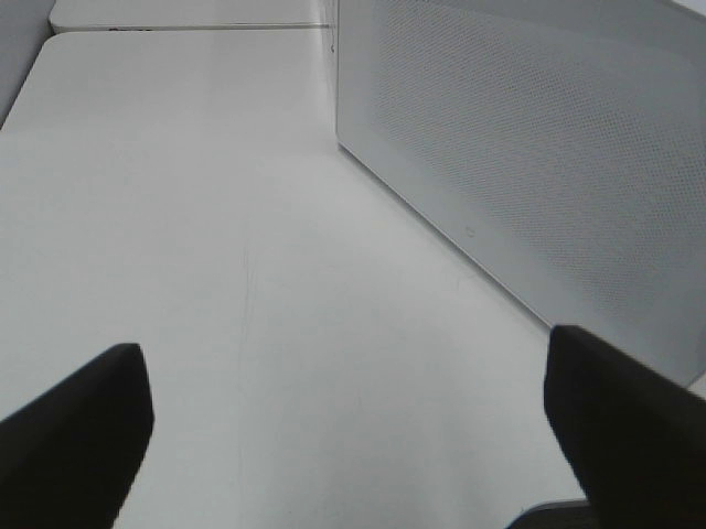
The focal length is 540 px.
What distance separates the perforated white panel at (531,144) from the camera in centimeters? A rough figure will do.
33

Which is the closer of the two, the point at (135,294) or the point at (484,43)?
point at (484,43)

How far off is the point at (278,351) from whoever took this picture in centimeters? A rough figure will do.
39

What is the direct line distance between the perforated white panel at (531,144) and the point at (135,294) in centimeters? A rough figure will do.
31

How far is it from the point at (17,191) over to the point at (499,208) in centimeters? A rough figure will do.
42

Next, the distance between the point at (415,401) and the point at (278,351). [centimeters] A rough figure will do.
10

what depth is the point at (499,208) at
[centimeters] A rough figure will do.
38

Let me know the depth of the point at (415,401). [centimeters] A rough figure will do.
37

